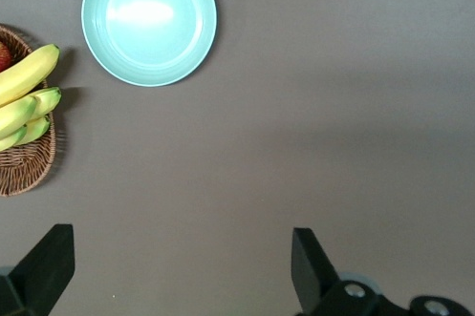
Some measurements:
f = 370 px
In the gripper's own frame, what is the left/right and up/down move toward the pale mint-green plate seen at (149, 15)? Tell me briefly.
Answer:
Move 7.6 cm to the left and 16.6 cm up.
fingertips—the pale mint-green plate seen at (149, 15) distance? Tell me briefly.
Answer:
Roughly 44.5 cm.
